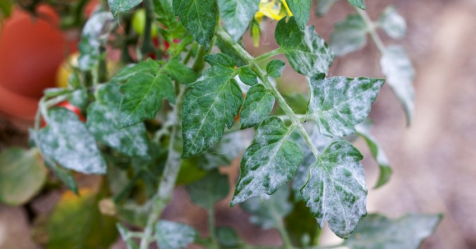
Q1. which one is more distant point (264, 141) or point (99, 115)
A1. point (99, 115)

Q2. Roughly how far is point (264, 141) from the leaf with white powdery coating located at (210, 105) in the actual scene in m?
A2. 0.037 meters

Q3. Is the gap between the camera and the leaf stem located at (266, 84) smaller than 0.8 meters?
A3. yes

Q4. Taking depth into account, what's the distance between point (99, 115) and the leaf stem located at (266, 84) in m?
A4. 0.143 meters

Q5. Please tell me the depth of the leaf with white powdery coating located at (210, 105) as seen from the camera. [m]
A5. 0.417 meters

